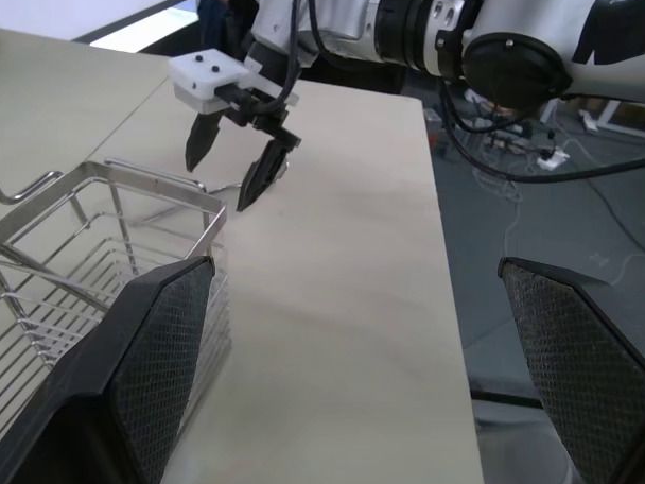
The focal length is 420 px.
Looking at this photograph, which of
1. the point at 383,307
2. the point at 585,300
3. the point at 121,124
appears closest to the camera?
the point at 585,300

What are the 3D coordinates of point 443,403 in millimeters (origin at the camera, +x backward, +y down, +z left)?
(-296, 114, -86)

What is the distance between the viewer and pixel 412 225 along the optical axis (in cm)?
44.0

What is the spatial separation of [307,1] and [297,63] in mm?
43

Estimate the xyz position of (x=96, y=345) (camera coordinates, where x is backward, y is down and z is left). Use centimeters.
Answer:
(-6.2, 1.6, 3.4)

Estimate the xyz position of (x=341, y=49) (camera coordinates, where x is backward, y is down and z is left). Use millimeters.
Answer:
(-326, -151, -14)

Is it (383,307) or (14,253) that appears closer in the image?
(14,253)

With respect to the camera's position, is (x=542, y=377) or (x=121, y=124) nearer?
(x=542, y=377)

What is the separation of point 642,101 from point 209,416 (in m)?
0.324

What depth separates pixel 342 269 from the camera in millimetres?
377

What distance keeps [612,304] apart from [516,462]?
0.415 m

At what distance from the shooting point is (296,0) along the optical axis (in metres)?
0.303

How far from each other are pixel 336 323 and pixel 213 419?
0.116m

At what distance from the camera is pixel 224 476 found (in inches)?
9.57

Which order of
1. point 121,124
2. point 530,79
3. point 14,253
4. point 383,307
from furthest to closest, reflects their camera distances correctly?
point 121,124 → point 383,307 → point 530,79 → point 14,253

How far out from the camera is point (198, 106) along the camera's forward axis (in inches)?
12.31

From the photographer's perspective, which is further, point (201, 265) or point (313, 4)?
point (313, 4)

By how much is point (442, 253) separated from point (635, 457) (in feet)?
1.185

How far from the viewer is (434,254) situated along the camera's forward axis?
0.410 meters

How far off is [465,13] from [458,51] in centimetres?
2.3

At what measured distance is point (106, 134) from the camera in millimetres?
495

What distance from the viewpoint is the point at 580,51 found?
244mm

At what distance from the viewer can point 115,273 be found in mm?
333
